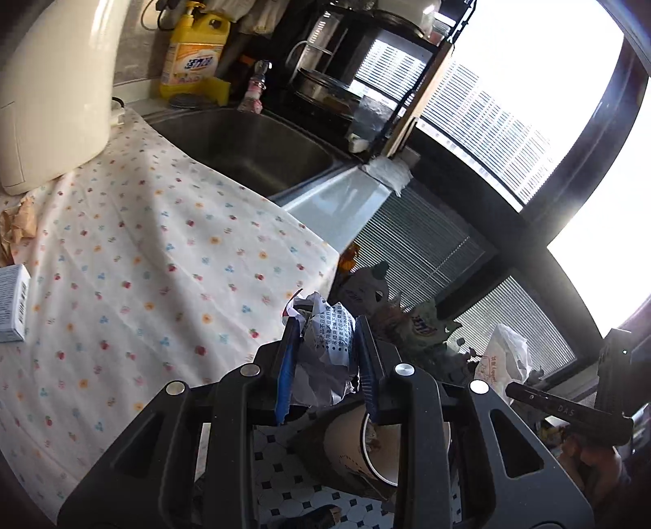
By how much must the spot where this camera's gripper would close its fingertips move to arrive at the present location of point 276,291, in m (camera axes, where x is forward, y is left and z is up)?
(0.093, 0.044, 0.007)

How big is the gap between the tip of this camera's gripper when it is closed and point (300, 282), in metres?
0.115

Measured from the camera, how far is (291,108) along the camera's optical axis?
518 mm

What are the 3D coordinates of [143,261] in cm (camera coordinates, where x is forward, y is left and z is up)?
(17.8, 15.9, -0.1)

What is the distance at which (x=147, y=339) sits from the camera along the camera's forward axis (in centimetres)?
14.4

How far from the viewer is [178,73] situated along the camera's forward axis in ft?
1.186

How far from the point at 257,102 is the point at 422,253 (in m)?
0.705

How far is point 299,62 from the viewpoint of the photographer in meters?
0.532

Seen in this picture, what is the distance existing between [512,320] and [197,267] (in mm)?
1059

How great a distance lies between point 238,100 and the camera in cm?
49.2

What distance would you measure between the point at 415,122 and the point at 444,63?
0.196m

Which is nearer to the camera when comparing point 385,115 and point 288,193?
point 288,193

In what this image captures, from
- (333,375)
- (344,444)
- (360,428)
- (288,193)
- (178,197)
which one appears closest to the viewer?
(333,375)

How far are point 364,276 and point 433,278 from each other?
0.861 feet

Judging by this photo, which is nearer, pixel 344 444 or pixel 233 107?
pixel 344 444

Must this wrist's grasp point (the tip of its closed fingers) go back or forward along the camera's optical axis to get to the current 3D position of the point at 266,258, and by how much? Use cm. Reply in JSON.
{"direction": "forward", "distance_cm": 11.0}

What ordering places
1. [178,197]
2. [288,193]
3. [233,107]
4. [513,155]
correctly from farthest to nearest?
1. [513,155]
2. [233,107]
3. [288,193]
4. [178,197]

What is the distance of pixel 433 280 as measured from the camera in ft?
2.862

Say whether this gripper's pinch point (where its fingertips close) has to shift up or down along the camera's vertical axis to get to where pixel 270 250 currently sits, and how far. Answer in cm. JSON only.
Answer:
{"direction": "up", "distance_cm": 4.5}

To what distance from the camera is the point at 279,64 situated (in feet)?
1.624

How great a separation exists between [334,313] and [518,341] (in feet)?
0.677

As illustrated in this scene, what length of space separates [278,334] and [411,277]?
0.791 meters

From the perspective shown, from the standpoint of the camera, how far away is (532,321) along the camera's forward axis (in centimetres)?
72.4

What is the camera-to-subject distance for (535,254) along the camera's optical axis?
2.013 ft

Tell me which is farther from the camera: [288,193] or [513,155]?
[513,155]

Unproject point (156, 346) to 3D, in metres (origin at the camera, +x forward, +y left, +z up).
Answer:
(0.145, 0.124, -0.062)

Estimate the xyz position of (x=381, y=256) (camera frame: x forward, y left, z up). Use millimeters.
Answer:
(913, -209, 17)
